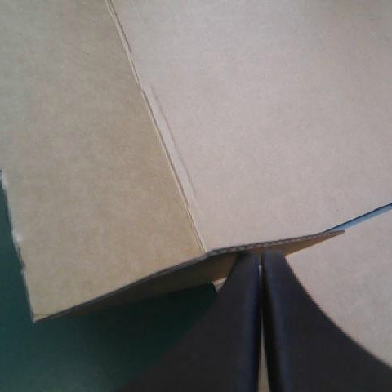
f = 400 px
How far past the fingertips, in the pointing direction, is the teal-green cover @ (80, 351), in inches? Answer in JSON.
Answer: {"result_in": 2.4}
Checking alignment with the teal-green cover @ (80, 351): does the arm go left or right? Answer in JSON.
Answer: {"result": "left"}
